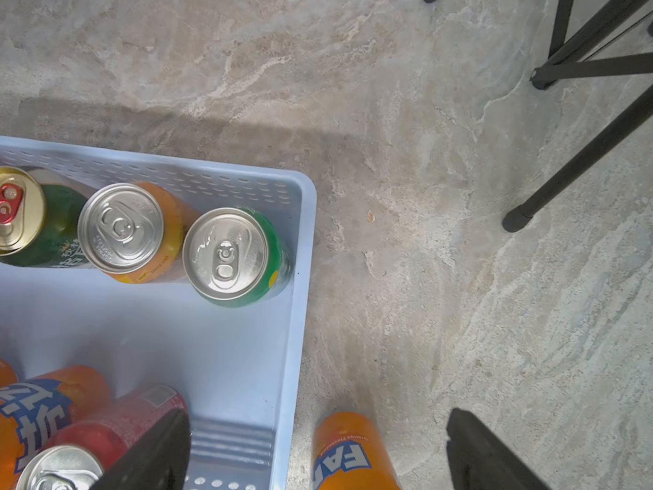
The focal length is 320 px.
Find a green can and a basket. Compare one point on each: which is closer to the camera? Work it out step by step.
Green can: pixel (238, 266), depth ≈ 20.1 cm
Basket: pixel (49, 318), depth ≈ 31.0 cm
Compare the depths: 20.1 < 31.0
Closer to the camera: green can
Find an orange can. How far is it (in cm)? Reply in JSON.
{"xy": [354, 480], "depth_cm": 20.5}
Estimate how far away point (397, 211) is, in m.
0.320
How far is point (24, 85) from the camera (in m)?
0.340
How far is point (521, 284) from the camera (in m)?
0.312
